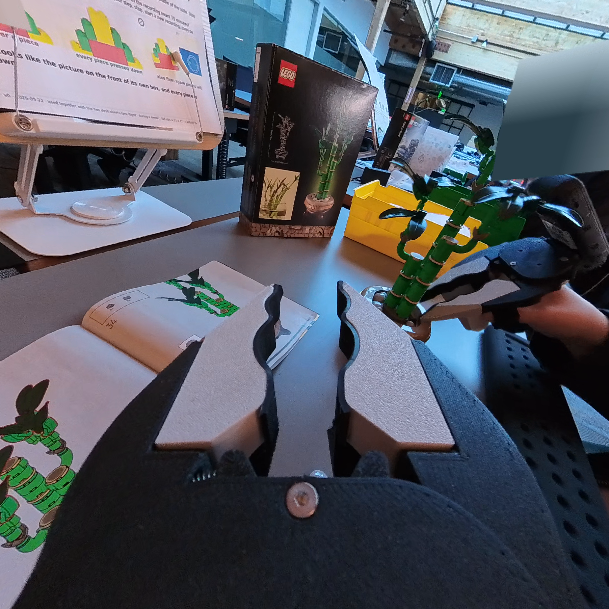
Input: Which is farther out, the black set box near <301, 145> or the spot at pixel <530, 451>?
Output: The black set box near <301, 145>, by depth.
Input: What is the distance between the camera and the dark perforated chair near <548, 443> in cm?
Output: I'd estimate 27.2 cm.
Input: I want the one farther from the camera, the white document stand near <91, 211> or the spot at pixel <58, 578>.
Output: It's the white document stand near <91, 211>.
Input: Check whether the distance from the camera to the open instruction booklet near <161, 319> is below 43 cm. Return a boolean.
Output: true
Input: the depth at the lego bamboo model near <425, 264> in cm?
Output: It's roughly 29.9 cm from the lens.
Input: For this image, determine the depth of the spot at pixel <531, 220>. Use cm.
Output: The camera is 86.6 cm from the spot at pixel <531, 220>.
